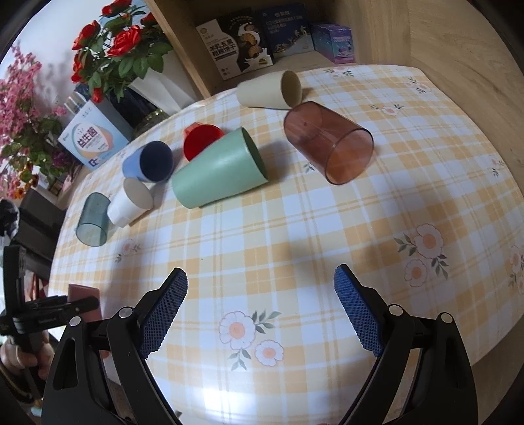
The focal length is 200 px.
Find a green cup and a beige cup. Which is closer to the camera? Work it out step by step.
Green cup: pixel (230, 167), depth ~ 20.3 cm
Beige cup: pixel (275, 90), depth ~ 27.1 cm
Compare the depths: 20.3 < 27.1
Answer: green cup
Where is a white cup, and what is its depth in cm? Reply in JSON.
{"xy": [131, 201], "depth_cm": 25.5}
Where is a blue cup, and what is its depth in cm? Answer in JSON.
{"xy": [151, 162], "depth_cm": 29.9}
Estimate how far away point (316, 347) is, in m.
0.146
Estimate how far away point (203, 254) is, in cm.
22.8
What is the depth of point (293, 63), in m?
0.482
